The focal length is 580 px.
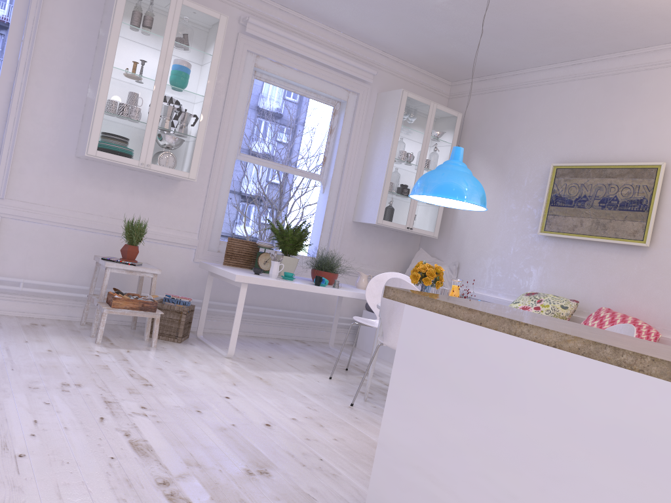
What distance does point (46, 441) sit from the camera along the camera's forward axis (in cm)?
223

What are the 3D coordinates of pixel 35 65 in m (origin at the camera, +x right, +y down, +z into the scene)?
(-2.16, -1.34, 4.18)

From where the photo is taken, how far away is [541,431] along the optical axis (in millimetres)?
1553

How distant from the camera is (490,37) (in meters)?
4.88

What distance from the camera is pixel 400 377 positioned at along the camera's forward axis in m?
2.04

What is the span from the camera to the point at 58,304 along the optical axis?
4432mm

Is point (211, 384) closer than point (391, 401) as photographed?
No

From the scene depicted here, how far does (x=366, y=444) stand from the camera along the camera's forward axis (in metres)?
2.94

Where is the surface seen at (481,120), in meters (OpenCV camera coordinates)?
(1.49, -1.34, 5.90)

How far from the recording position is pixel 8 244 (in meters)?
4.22

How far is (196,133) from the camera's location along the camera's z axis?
4477 mm

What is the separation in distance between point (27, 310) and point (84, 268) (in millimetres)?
495

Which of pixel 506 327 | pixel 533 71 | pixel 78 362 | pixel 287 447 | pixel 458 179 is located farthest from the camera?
pixel 533 71

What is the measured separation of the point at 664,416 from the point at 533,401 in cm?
34

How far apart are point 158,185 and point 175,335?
4.06ft

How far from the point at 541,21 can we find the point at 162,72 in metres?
2.88

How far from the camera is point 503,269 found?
17.7 ft

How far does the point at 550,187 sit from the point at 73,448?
4.22 m

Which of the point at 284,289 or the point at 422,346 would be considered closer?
the point at 422,346

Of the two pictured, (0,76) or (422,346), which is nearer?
(422,346)

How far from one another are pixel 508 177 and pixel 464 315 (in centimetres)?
397

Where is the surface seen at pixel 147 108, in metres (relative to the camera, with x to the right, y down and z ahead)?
(-1.38, -1.05, 4.26)

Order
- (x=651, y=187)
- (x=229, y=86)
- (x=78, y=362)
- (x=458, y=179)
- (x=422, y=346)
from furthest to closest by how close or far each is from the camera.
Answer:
(x=229, y=86) → (x=651, y=187) → (x=458, y=179) → (x=78, y=362) → (x=422, y=346)
